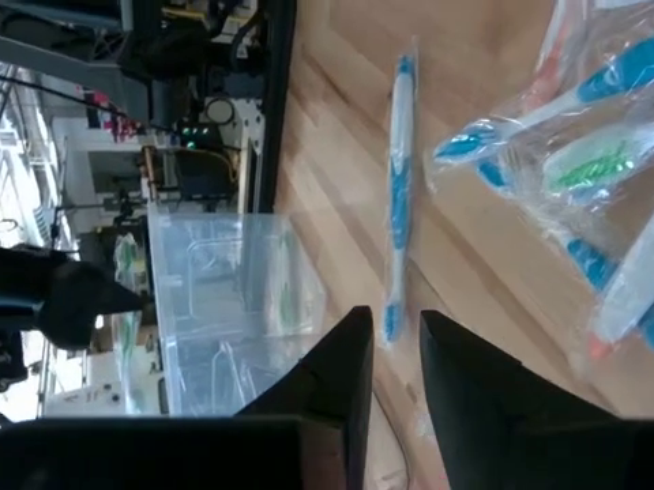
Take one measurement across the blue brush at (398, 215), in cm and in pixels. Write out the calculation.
Real size ≈ 17.8 cm
Endpoints: (395, 339), (404, 55)
Apparent size = sqrt((404 - 395)^2 + (339 - 55)^2) = 284 px
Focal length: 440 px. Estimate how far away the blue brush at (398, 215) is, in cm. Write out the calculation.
Depth = focal length * real size / apparent size = 440 * 17.8 / 284 = 27.6 cm
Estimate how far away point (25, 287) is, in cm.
33.4
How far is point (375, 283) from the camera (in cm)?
33.8
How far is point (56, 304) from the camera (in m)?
0.320
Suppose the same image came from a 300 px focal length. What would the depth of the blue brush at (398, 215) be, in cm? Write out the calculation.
Depth = focal length * real size / apparent size = 300 * 17.8 / 284 = 18.8 cm
